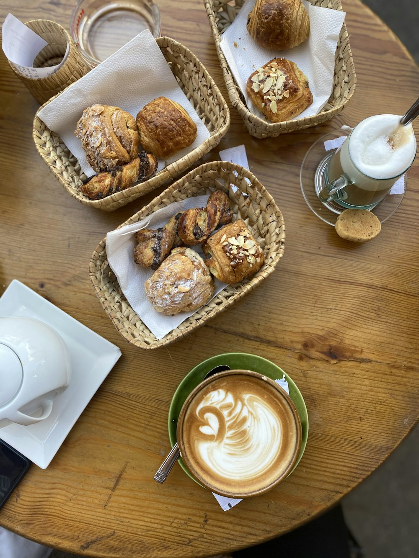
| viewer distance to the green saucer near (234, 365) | 0.622 m |
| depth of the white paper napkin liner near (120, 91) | 0.655 m |
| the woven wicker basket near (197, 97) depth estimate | 0.664 m |
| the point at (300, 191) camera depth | 0.671 m |
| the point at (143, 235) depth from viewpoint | 0.626 m |
